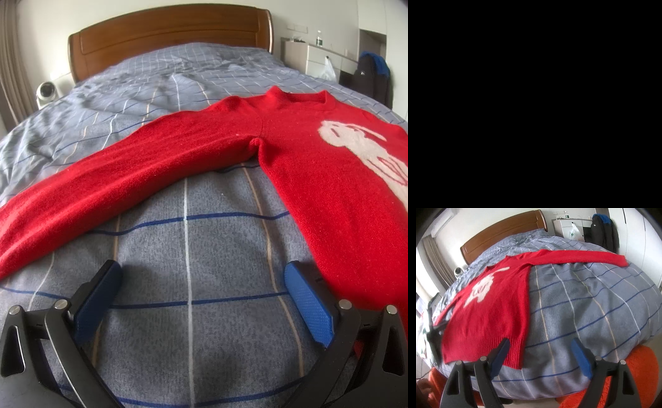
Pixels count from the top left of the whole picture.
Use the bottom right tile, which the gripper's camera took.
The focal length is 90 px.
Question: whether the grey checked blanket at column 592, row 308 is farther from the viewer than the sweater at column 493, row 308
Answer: no

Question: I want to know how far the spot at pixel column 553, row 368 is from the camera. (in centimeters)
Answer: ~11.6 centimeters

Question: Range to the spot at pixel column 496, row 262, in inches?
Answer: ~18.9 inches

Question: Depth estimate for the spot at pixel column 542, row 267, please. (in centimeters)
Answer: ~25.6 centimeters

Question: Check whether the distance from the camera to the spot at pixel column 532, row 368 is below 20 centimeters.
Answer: yes

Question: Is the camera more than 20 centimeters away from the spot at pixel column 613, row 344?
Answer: no

